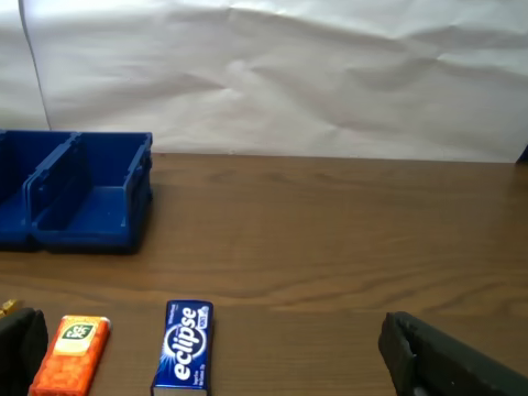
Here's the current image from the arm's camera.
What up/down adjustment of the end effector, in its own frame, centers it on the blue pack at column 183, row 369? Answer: It's 0.138m down in the gripper's frame.
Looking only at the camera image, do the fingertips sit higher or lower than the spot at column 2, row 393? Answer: In the camera image, the fingertips appear higher than the spot at column 2, row 393.
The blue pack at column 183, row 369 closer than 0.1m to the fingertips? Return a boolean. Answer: False
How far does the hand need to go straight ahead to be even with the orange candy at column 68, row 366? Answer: I'd say 0.089m.
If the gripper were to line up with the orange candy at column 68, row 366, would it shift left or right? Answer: left
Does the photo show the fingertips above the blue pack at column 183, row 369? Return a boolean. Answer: True.
